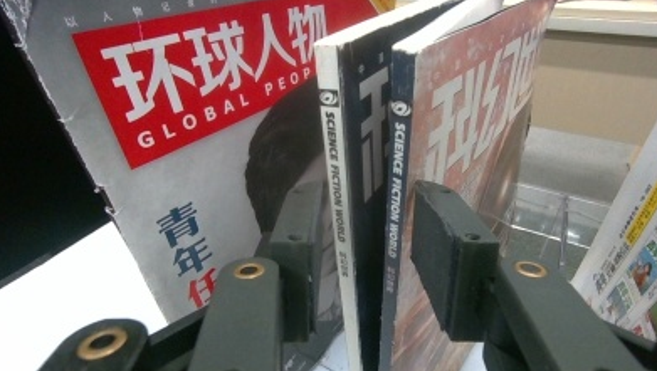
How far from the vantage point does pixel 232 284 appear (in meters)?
0.066

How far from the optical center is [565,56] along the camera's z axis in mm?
1184

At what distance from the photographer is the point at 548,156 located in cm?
180.0

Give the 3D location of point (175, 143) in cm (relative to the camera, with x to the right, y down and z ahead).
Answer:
(-6.3, -1.7, 15.1)

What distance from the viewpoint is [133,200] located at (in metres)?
0.144

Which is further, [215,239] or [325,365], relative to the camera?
[325,365]

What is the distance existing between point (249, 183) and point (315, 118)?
0.059 meters

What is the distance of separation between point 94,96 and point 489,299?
0.134 meters

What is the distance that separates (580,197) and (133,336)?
1.836 metres

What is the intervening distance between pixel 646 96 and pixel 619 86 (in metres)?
0.083

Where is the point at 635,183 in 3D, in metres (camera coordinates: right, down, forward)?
(0.191, -0.001, 0.221)

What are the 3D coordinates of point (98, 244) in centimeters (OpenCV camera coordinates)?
(-26.4, 6.8, 42.3)

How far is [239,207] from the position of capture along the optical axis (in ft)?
0.612

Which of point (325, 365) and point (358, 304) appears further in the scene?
point (325, 365)

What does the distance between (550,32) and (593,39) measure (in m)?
0.126

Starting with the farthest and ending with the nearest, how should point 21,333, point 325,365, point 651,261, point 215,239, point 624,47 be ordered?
point 624,47, point 21,333, point 325,365, point 651,261, point 215,239

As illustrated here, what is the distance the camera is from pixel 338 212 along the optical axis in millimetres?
99

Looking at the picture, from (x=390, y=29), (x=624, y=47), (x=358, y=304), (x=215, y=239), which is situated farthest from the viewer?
(x=624, y=47)

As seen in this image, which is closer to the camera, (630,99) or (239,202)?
(239,202)

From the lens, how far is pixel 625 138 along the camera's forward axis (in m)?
1.234

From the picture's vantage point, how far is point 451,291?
3.00 inches

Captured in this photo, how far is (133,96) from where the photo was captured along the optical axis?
134 millimetres

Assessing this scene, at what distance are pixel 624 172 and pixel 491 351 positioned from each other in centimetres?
208.4
